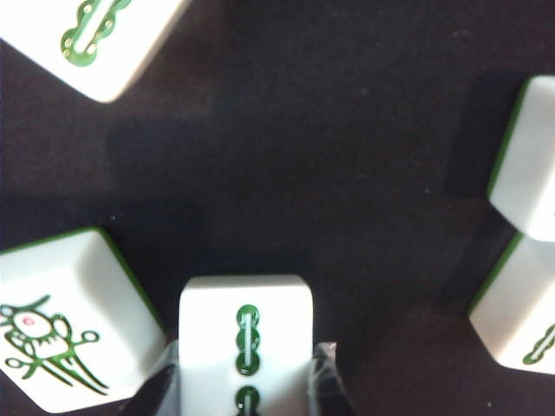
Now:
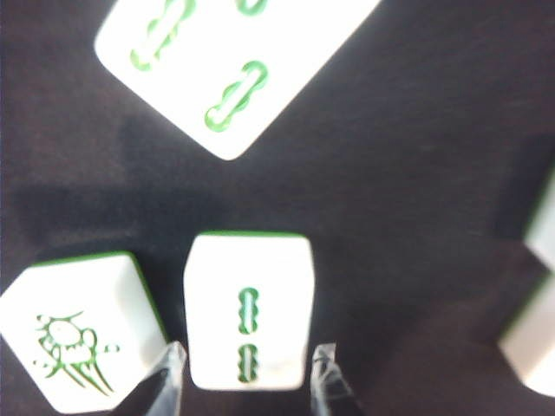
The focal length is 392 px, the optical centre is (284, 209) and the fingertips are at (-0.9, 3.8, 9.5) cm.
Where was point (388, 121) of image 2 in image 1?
[318, 61]
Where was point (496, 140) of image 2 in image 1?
[447, 80]
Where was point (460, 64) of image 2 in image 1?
out of view
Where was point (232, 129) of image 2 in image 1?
[101, 61]
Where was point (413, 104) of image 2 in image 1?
[344, 37]
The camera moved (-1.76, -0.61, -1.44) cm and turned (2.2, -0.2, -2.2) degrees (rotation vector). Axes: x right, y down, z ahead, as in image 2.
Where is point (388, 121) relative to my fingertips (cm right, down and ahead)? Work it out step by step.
Same point in image 1: (318, 61)
Lens distortion: small
With the camera's turn undone = (318, 61) rotated by (-2.2, 0.2, 2.2) degrees = (324, 79)
Shift in x = 324 - 388 = -64 px
Pixels from centre = 324 - 284 = 40 px
Depth = (focal length * move right - pixels from centre * move ahead) / shift = (392 * (-1.76) - 40 * (-1.44)) / (-64) = (-689.92 - (-57.6)) / (-64) = -632.32 / (-64) = 9.9 cm
Right of the camera = (x - centre x) * depth / focal length = (388 - 284) * 9.9 / 392 = 2.6 cm
Down from the camera = (y - centre y) * depth / focal length = (121 - 209) * 9.9 / 392 = -2.2 cm
From the fingertips = (right, down, depth) - fingertips = (2.6, -2.2, 9.9) - (-0.9, 3.8, 9.5) = (3.5, -6.0, 0.4) cm
Between the fingers? no
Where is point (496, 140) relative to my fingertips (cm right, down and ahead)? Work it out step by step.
Same point in image 1: (447, 80)
Lens distortion: small
With the camera's turn undone = (447, 80) rotated by (-2.2, 0.2, 2.2) degrees = (451, 103)
Shift in x = 451 - 496 = -45 px
Pixels from centre = 451 - 284 = 167 px
Depth = (focal length * move right - pixels from centre * move ahead) / shift = (392 * (-1.76) - 167 * (-1.44)) / (-45) = (-689.92 - (-240.48)) / (-45) = -449.44 / (-45) = 10.0 cm
Right of the camera = (x - centre x) * depth / focal length = (496 - 284) * 10.0 / 392 = 5.4 cm
Down from the camera = (y - centre y) * depth / focal length = (140 - 209) * 10.0 / 392 = -1.8 cm
From the fingertips = (right, down, depth) - fingertips = (5.4, -1.8, 10.0) - (-0.9, 3.8, 9.5) = (6.3, -5.6, 0.5) cm
Between the fingers? no
